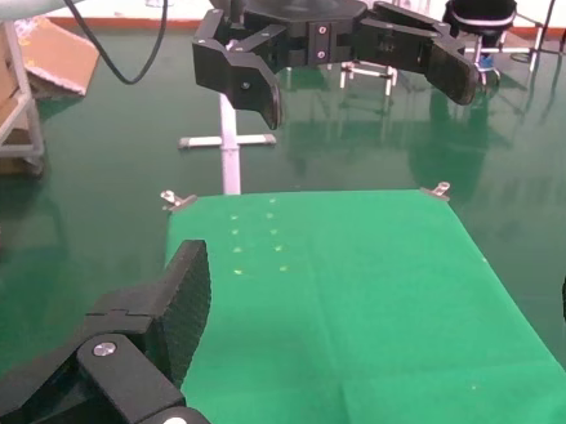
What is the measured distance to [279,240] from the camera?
119.0 cm

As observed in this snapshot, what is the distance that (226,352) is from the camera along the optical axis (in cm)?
91.9

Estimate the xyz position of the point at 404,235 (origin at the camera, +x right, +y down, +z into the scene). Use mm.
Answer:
(259, 49, 1176)

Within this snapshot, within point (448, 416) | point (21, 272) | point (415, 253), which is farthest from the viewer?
point (21, 272)

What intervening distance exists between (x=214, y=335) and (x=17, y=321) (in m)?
1.370

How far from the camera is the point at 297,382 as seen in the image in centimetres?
85.0

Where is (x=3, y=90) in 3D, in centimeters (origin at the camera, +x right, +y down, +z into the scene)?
(-114.9, -50.2, 250.9)

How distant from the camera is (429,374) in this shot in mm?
839

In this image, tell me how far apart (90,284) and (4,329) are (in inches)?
12.61

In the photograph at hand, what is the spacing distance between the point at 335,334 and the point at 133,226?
1.793m

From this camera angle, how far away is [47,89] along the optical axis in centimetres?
403.6

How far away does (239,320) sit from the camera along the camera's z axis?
0.984 m

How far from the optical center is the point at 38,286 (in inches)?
87.39

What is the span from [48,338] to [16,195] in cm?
110.3

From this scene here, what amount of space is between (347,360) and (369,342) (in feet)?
0.179

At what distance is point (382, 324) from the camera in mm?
946

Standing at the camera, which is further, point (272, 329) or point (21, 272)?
point (21, 272)

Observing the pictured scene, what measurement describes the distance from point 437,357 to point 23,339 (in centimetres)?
157.3

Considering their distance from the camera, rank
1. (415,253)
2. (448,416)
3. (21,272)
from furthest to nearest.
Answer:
(21,272) → (415,253) → (448,416)

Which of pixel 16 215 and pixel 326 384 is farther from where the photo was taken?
pixel 16 215

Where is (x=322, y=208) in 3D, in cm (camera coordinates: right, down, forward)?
(9.5, -0.8, 129.0)

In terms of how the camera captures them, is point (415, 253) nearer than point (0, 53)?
Yes

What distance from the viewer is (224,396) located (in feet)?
2.743
